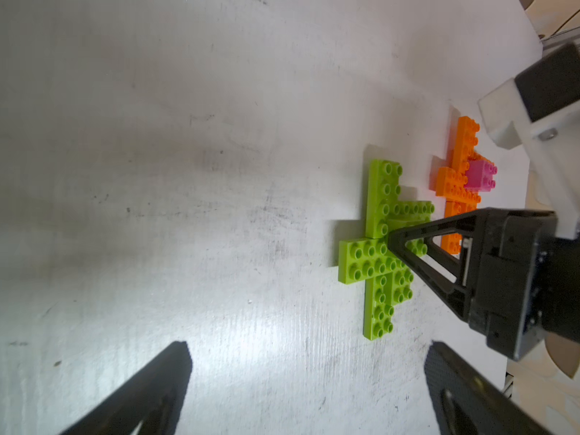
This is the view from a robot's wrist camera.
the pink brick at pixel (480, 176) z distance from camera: 0.269 m
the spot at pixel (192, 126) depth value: 0.141 m
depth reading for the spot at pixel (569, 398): 0.469 m
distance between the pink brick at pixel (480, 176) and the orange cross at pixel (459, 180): 0.026 m
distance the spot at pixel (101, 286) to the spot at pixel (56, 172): 0.053 m
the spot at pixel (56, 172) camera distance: 0.114 m
